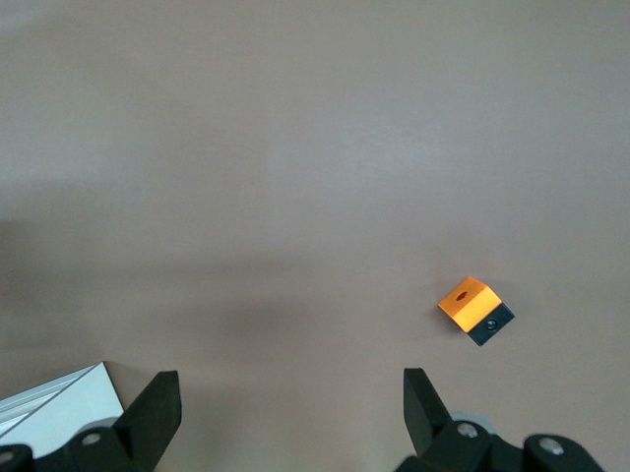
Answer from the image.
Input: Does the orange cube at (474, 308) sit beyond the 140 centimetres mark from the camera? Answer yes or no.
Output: No
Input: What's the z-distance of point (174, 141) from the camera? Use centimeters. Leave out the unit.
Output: 62.0
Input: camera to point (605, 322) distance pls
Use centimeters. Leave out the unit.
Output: 64.2
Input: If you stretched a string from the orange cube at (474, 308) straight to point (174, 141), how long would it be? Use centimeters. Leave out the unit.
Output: 54.1
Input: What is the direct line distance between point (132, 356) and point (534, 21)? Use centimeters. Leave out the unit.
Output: 86.1
